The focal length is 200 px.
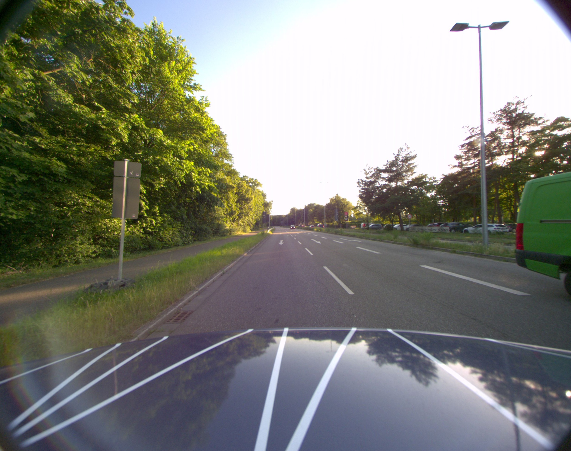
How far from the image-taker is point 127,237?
9576 mm

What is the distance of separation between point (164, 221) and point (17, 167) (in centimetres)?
664

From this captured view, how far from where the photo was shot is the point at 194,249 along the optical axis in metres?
13.3

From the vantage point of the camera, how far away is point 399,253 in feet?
34.5

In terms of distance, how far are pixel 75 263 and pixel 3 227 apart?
7.33 feet

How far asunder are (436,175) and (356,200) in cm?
2095

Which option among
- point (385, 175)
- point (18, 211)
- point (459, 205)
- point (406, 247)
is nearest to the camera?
point (18, 211)

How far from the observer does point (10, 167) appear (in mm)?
5738

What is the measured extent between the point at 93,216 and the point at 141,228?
8.69 feet

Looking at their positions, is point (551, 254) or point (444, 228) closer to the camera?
point (551, 254)

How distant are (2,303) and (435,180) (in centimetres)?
6487

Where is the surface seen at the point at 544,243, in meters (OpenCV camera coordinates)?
(4.93, 0.31, 3.84)

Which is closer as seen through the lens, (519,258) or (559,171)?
(519,258)

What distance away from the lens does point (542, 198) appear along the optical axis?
393cm

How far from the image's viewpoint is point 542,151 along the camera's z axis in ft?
89.2

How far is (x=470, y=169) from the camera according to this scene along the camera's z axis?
123ft

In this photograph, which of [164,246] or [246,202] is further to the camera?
[246,202]

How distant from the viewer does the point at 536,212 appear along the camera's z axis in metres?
4.01

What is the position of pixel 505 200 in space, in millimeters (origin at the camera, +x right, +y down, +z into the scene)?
(5002, -625, 4589)

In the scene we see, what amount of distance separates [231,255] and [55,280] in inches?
207

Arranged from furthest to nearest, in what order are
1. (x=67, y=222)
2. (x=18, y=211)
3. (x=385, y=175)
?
(x=385, y=175)
(x=67, y=222)
(x=18, y=211)

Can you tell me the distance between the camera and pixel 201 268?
24.1ft

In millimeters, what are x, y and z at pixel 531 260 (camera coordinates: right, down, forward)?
(4875, 647, 3999)
